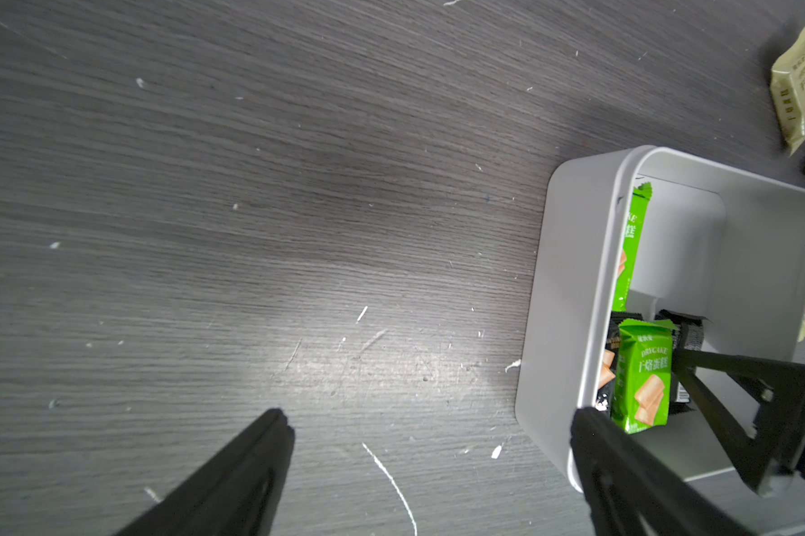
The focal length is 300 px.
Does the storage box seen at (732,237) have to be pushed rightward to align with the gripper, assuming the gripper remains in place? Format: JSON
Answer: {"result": false}
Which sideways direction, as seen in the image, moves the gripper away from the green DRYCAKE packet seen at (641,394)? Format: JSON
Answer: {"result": "left"}
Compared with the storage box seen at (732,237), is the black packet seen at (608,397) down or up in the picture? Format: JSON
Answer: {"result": "down"}
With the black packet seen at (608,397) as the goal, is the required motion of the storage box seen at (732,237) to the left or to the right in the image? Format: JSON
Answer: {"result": "left"}
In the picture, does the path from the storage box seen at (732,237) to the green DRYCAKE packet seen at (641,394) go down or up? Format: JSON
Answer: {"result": "down"}
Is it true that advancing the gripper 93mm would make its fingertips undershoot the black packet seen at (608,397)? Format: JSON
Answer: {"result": false}
